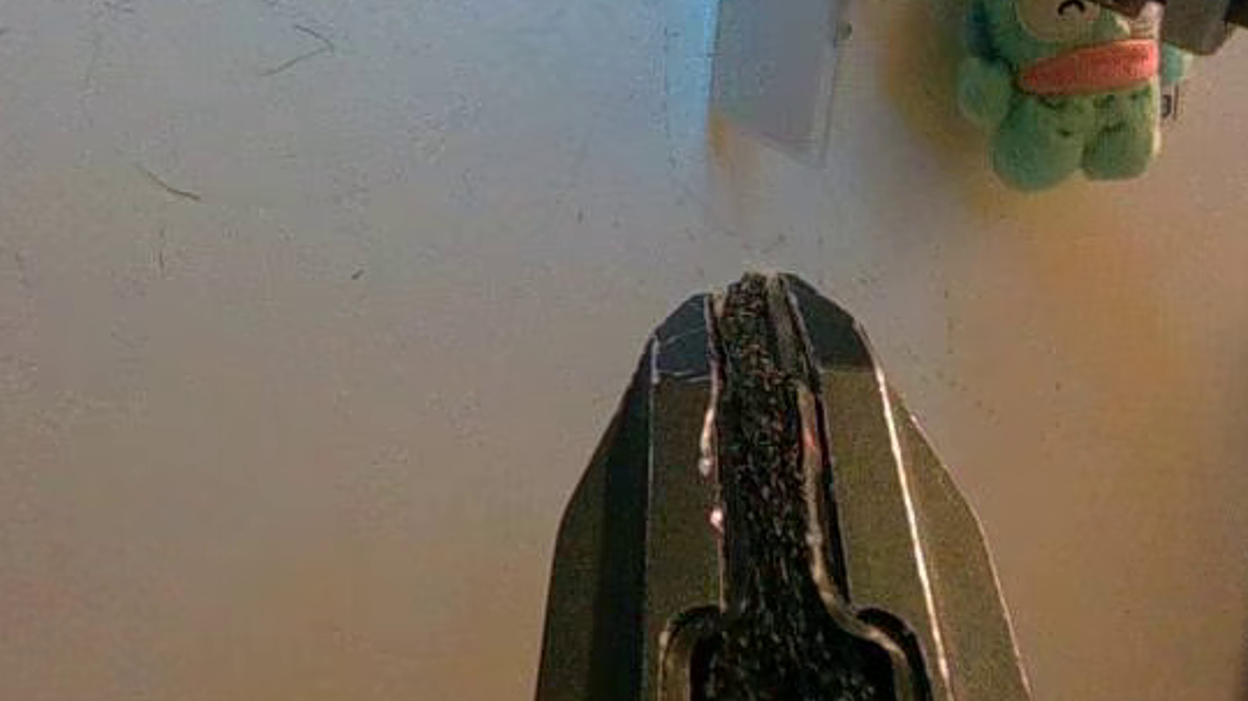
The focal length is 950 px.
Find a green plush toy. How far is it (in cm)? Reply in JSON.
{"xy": [1059, 72], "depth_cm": 26.1}
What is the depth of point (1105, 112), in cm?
26.3
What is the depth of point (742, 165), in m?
0.26
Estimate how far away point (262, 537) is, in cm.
24.4
